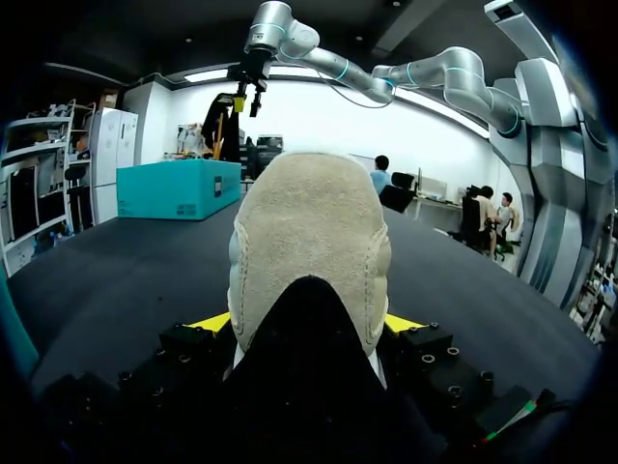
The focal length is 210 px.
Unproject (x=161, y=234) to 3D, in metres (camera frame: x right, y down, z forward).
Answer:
(-0.274, -0.005, 0.314)

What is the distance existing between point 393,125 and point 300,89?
1.637 m

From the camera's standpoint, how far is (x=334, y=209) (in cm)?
8.3

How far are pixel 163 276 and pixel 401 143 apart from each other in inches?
144.02

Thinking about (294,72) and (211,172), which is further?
(294,72)

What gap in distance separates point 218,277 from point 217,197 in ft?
1.210

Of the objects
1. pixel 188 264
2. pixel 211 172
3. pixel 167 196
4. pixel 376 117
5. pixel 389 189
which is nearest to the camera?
pixel 188 264

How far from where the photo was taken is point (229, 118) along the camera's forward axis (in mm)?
2062

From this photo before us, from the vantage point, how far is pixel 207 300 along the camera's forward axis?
16.8 centimetres

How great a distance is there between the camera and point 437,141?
2924mm

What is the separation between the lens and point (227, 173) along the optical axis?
568mm

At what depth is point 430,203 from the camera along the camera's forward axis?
111.35 inches

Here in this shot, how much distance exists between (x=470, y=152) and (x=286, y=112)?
3.733m

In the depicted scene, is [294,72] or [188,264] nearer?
[188,264]

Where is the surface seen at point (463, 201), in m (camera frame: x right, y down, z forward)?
(2.385, -0.538, 2.410)

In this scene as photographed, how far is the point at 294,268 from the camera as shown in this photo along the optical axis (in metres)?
0.079

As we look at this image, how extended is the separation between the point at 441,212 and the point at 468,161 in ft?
4.289

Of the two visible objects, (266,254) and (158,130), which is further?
(158,130)

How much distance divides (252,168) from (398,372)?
2.866 meters

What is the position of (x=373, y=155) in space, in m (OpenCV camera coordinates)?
(1.069, -1.326, 3.015)

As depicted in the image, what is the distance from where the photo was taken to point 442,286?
0.223 metres

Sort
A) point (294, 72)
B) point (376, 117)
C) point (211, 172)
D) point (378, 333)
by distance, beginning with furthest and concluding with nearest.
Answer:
1. point (376, 117)
2. point (294, 72)
3. point (211, 172)
4. point (378, 333)

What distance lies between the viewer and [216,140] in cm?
214.2
